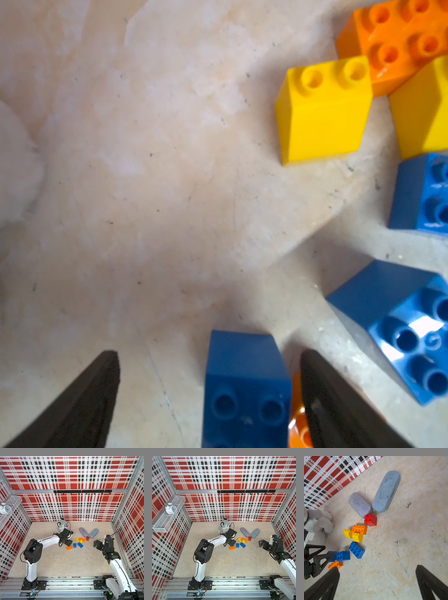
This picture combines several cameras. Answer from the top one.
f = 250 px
> right shift needed to reach the small blue brick at <246, 387>?
Yes.
